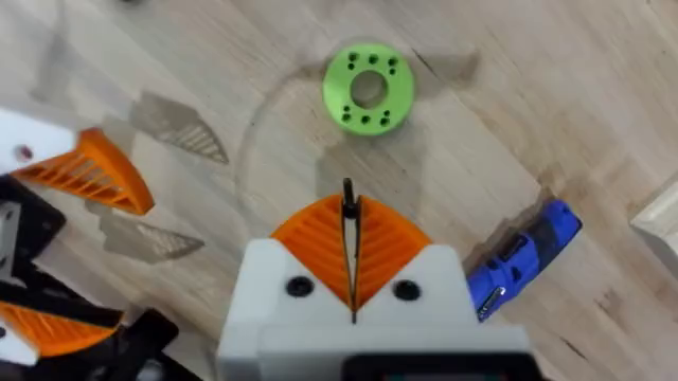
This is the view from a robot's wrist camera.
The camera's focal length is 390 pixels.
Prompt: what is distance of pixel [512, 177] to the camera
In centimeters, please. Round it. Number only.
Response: 43

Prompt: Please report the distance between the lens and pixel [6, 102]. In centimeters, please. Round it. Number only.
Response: 22

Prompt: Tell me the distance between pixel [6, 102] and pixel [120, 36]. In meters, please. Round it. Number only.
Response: 0.18

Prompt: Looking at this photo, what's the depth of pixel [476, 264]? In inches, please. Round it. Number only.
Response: 18

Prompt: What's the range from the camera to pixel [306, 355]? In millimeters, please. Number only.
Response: 101

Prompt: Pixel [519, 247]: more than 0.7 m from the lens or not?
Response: No

